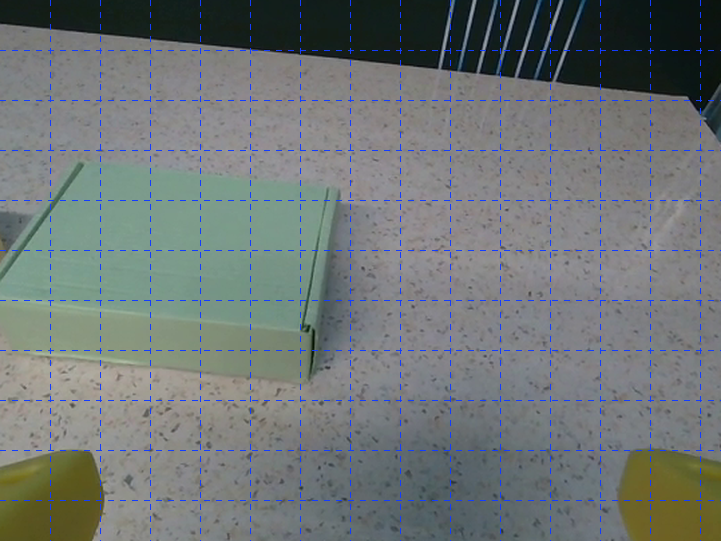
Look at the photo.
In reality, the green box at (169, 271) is 15.1 centimeters wide.
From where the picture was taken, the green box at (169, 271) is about 24.6 centimeters away.
